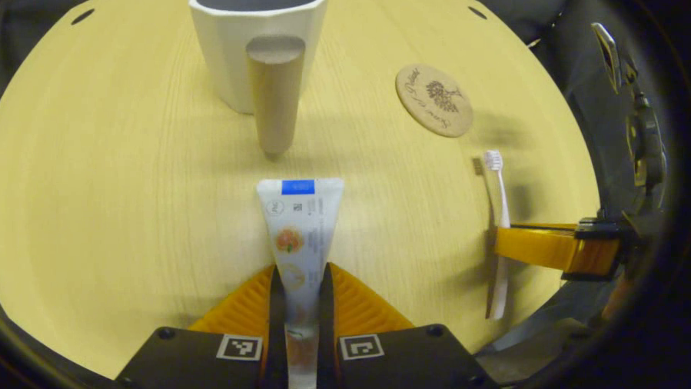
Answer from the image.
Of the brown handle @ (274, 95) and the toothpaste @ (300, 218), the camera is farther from the toothpaste.
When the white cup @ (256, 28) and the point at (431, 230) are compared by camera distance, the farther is the point at (431, 230).
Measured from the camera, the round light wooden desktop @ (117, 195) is 12.4 cm away.
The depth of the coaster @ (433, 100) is 21.4 cm.
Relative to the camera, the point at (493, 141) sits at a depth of 23.3 cm.
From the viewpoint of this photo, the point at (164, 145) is 14.2 cm away.
